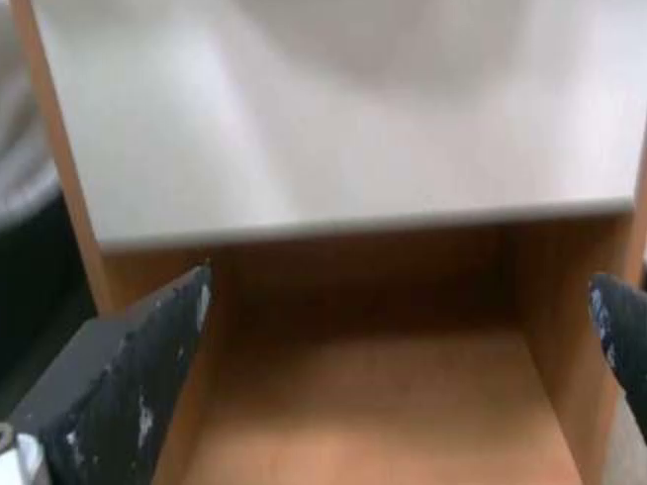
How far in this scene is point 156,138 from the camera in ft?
0.995

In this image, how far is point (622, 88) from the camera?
26.7 centimetres

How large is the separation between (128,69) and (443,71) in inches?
7.13

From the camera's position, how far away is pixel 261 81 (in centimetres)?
28.6

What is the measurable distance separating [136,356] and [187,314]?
0.072ft

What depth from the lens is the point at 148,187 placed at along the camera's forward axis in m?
0.314

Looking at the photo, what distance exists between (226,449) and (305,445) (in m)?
0.087

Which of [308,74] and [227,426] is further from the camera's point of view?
[227,426]

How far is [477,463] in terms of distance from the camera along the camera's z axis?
474mm

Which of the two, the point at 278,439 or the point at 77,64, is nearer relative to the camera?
the point at 77,64

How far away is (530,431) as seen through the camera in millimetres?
496

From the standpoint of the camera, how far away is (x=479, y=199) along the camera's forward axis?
295mm

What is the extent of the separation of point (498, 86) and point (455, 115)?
0.026m

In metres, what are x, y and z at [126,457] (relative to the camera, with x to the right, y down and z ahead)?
(-0.036, 0.030, 0.090)

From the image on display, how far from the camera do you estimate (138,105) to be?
29.9 centimetres

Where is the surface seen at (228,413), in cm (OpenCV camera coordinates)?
(-11.2, 15.2, 57.6)

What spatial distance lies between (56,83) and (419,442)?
0.405 m

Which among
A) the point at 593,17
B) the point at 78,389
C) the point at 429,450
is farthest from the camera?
the point at 429,450

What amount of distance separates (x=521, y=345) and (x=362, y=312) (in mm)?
221

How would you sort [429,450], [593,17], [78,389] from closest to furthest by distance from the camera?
[78,389]
[593,17]
[429,450]

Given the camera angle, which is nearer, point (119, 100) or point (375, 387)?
point (119, 100)

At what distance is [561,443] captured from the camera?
47.8 centimetres

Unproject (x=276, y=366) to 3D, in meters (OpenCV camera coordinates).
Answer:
(-0.060, 0.121, 0.628)
